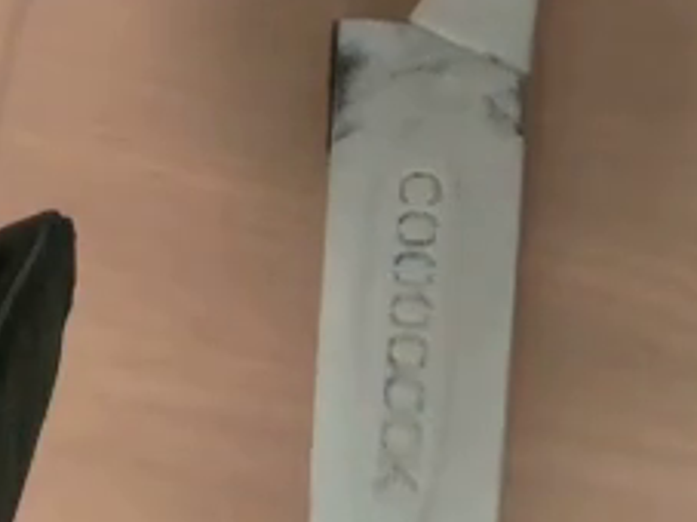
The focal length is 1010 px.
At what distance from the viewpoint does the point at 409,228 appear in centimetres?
23.5

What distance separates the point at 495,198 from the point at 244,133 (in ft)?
0.218

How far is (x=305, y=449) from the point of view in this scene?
242 millimetres

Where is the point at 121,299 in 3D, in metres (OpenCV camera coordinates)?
(-0.056, 0.010, 0.251)

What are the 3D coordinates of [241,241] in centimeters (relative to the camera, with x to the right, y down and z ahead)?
(-2.6, -0.5, 25.1)

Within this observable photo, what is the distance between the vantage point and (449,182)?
235mm

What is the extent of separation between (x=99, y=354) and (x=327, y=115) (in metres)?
0.082

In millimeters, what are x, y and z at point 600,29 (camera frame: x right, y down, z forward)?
(65, -59, 254)

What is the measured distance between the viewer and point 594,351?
0.242 meters

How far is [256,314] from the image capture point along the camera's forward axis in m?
0.248

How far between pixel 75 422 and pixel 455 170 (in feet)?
0.362

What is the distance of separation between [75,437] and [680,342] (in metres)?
0.149

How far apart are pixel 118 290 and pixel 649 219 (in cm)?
13.3

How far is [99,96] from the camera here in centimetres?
26.0

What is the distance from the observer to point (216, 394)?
0.246m

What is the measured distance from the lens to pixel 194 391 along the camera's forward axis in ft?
0.807

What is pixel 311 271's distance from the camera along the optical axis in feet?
0.817

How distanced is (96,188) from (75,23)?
4.5 cm
